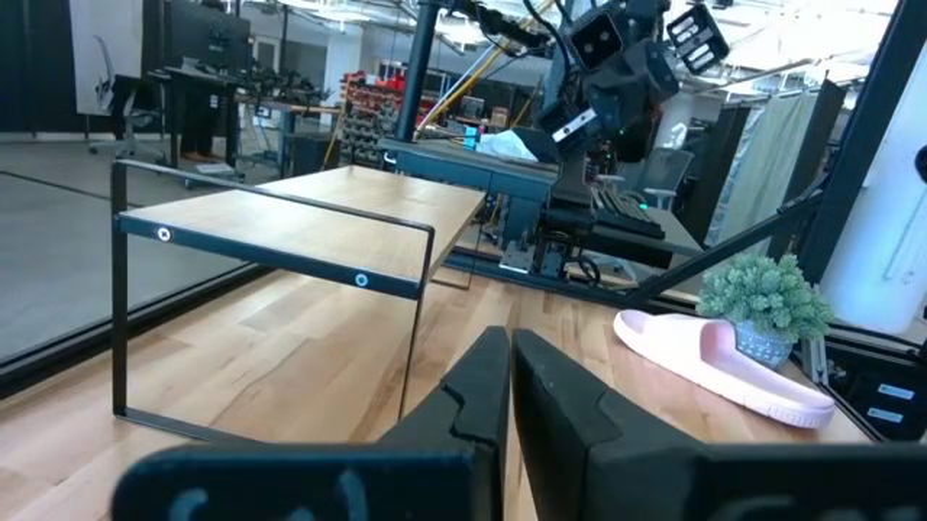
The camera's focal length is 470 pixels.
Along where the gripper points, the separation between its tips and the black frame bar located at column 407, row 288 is 16.6 centimeters.
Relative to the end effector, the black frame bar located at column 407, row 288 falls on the left.
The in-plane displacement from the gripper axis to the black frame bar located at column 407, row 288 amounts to 4.7 centimeters to the left and 5.5 centimeters down.
